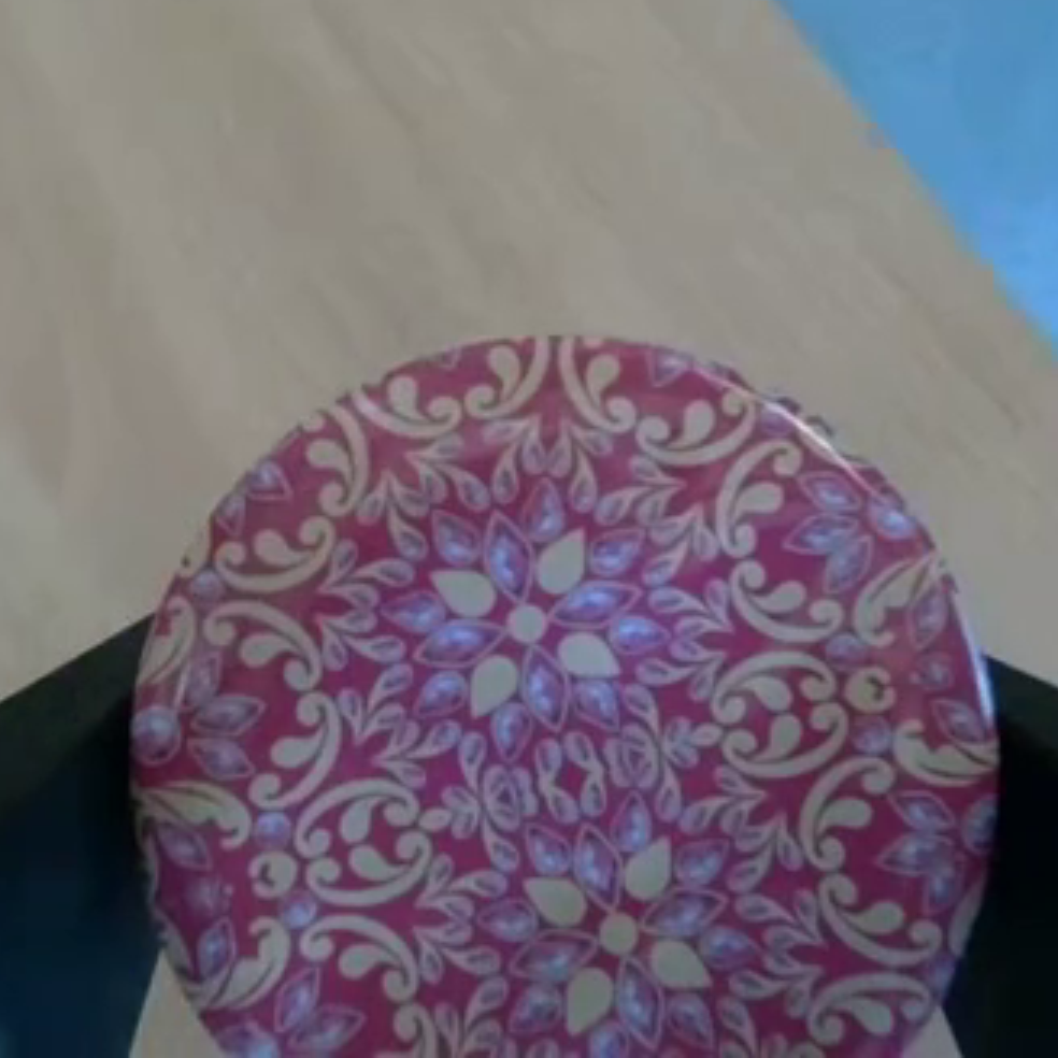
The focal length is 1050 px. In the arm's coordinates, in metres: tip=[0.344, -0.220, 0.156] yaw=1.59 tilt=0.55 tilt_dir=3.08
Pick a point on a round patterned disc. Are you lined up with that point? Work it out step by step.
Round patterned disc: at (562, 746)
Spot straight below the gripper: (536, 650)
Offset right in the picture ~ -0.003 m
Offset up in the picture ~ -0.007 m
Picture right, in the arm's axes = (cos(yaw), sin(yaw)) = (cos(1.59), sin(1.59)) = (-0.019, 1.000)
Picture up, in the arm's axes = (-sin(yaw), cos(yaw)) = (-1.000, -0.019)
Move = offset right * picture right + offset up * picture up = -0.003 * (-0.019, 1.000) + (-0.007) * (-1.000, -0.019) = (0.007, -0.003) m
Goal = tip + move = (0.344, -0.220) + (0.007, -0.003) = (0.351, -0.223) m
Distance to move = sqrt(0.007**2 + (-0.003)**2) = 0.008 m
Lined up (within 0.02 m)? 0.008 < 0.02, so yes
